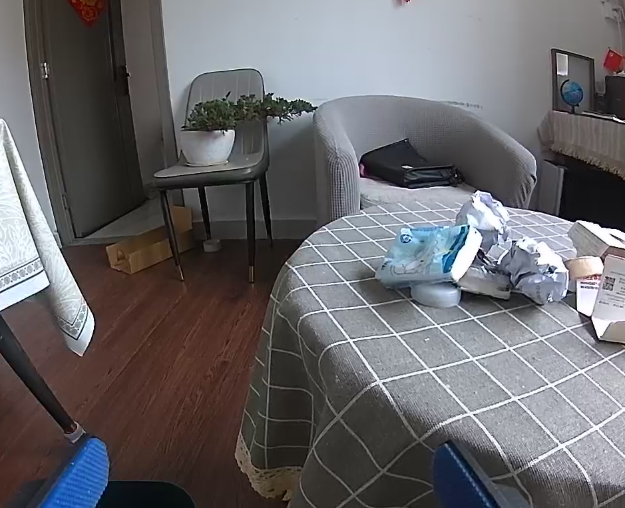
- Is the distance from the camera to the blue packet at 430,257 smaller than the distance from the camera to the round table at 504,417? Answer in JSON.
- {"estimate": false}
- How far is the point at 447,19 from where the picture was taken? In meters, please. Roughly is fine. Answer in JSON.
- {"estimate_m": 1.5}
- Kindly provide the distance between the point at 46,184 and the round table at 504,417. In meters, please. Roughly is fine. Answer in JSON.
- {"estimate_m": 2.5}
- Length of the straight line joining the point at 304,42 and the blue packet at 430,257? In meters, please. Roughly is fine. Answer in JSON.
- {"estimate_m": 1.7}
- Estimate the distance between the camera and the point at 304,42. In meters, please. Roughly is fine. Answer in JSON.
- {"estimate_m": 1.6}
